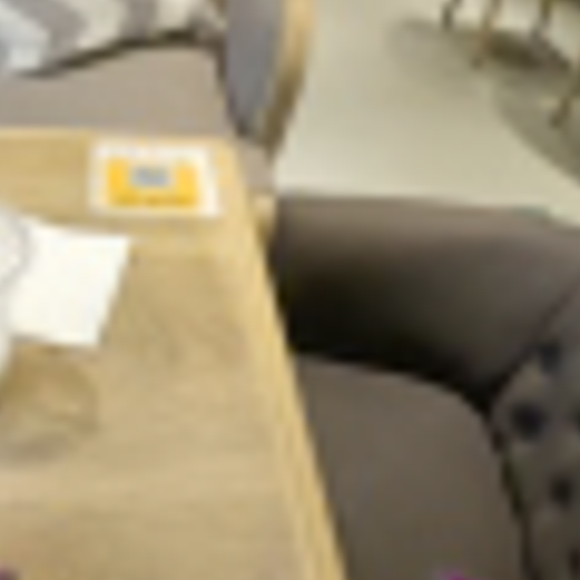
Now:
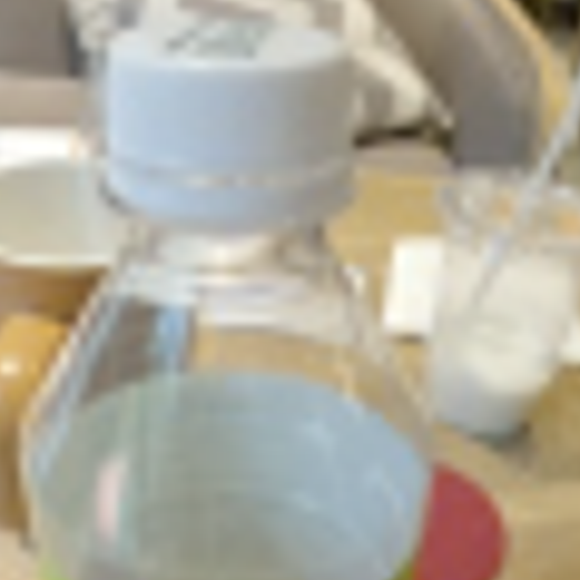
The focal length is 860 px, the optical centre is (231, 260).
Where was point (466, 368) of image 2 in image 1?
out of view
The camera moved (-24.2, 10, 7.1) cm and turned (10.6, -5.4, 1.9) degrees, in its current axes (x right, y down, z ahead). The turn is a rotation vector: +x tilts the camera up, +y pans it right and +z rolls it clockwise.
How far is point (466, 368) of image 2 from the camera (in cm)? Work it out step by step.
Same point in image 1: out of view, so can't triangulate
Depth ≈ 39.0 cm
